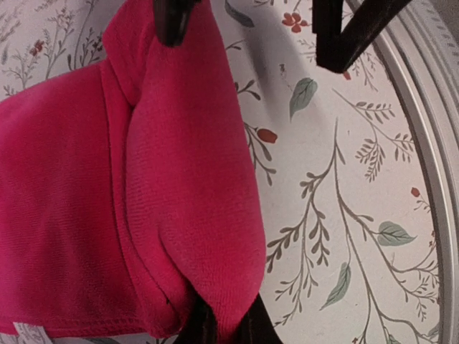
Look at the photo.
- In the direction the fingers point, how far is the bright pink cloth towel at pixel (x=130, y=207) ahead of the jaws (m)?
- 0.009 m.
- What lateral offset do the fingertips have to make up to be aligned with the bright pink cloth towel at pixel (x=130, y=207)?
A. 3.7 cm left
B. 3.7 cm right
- A. 3.7 cm left
